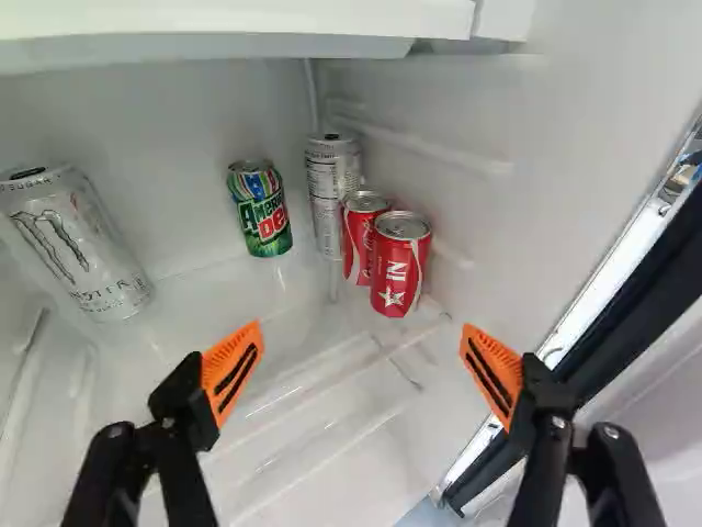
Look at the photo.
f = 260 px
Prompt: how far past the big silver can at (76,244) is the green can at (261,209), depth-wise
Use inches. Roughly is fine.
Response: 4 inches

Prompt: What depth does the camera see the tall silver-white can at (332,189) at? Use inches. Roughly is fine.
Response: 12 inches

Prompt: How far apart are the big silver can at (76,244) and the green can at (261,209) in real space, point to point? Use inches. Roughly is fine.
Response: 7 inches

Prompt: Is it the case that the spot at pixel (326,278) is closer to the camera than the spot at pixel (112,52)?
Response: no

